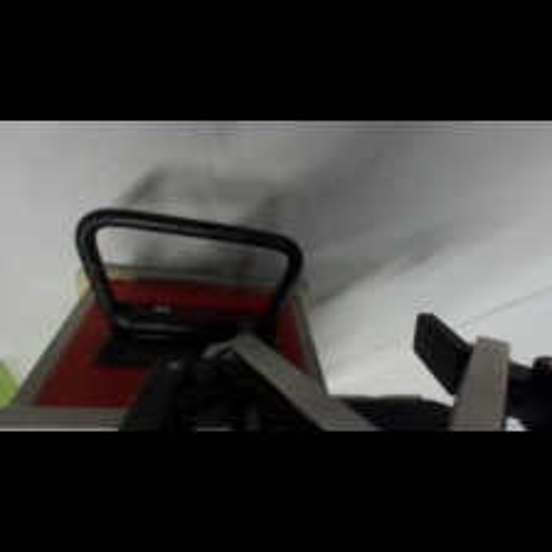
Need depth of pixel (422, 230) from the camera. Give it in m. 0.202m
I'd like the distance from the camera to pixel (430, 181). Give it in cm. 18.3cm
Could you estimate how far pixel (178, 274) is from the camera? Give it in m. 0.195m
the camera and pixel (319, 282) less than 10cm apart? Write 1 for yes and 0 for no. 0
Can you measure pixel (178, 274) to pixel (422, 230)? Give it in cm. 16.6cm
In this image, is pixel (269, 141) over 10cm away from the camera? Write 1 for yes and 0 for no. 1
